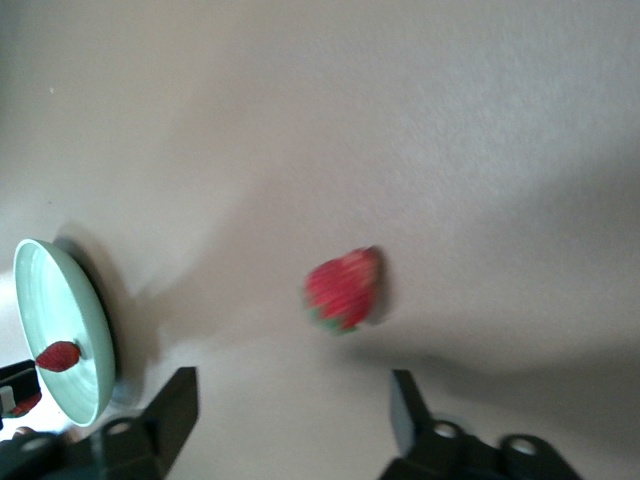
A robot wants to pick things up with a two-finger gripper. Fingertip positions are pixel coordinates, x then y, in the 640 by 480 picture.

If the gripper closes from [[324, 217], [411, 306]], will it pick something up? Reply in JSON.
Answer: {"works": false, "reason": "slips"}

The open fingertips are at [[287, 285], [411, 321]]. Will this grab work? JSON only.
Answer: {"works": true}

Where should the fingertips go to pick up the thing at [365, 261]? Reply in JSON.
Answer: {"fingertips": [[318, 239], [373, 347]]}

